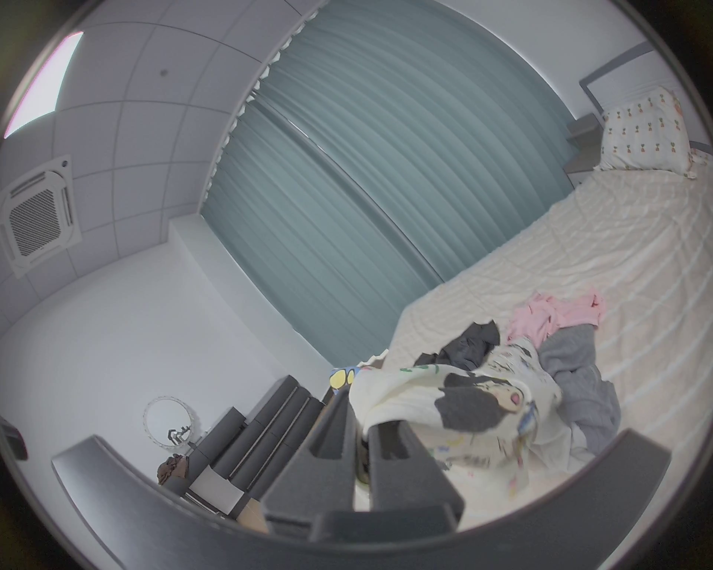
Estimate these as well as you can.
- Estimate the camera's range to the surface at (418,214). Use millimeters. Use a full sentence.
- In camera coordinates, the surface at (418,214) has a depth of 1310 mm.
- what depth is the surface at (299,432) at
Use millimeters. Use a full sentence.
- The range from the camera to the surface at (299,432) is 1531 mm.
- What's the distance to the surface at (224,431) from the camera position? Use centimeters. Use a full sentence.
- The surface at (224,431) lies at roughly 114.3 cm from the camera.
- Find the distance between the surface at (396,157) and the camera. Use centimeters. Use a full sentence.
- The surface at (396,157) appears at a camera distance of 119.2 cm.
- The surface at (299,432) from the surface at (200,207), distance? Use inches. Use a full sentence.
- The surface at (299,432) and the surface at (200,207) are 116.5 in apart.
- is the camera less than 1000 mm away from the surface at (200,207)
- Nope.
